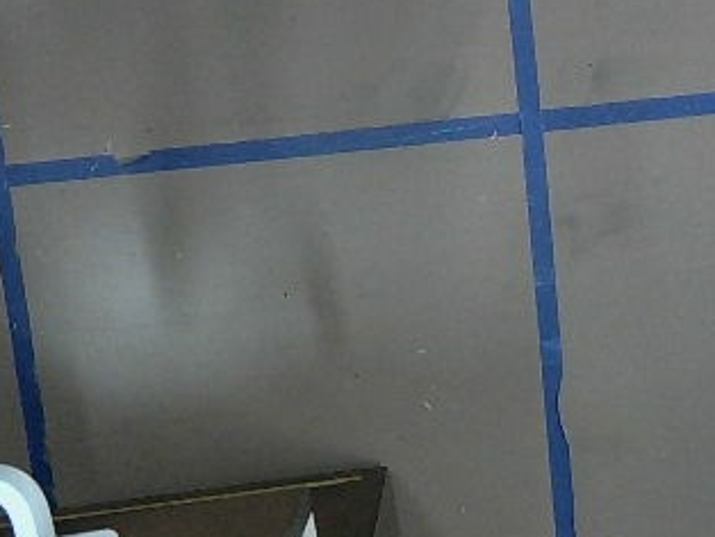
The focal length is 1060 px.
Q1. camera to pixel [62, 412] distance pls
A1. 0.508 m

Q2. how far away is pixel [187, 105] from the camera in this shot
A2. 0.482 m

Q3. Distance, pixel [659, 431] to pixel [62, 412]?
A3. 0.278 m

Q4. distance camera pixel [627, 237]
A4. 0.472 m

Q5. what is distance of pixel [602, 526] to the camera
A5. 0.492 m

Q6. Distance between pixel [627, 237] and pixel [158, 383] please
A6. 0.226 m

